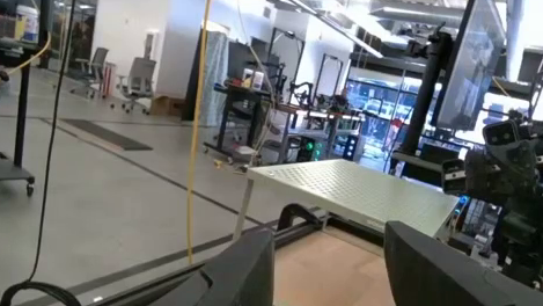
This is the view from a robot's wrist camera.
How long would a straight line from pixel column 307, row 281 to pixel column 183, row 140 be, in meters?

4.88 m.

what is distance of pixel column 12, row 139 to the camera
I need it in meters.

3.42 m.

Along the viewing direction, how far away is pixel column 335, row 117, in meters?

4.79 m.

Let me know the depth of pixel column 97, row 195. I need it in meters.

2.88 m.

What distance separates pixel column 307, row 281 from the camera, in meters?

0.54 m.

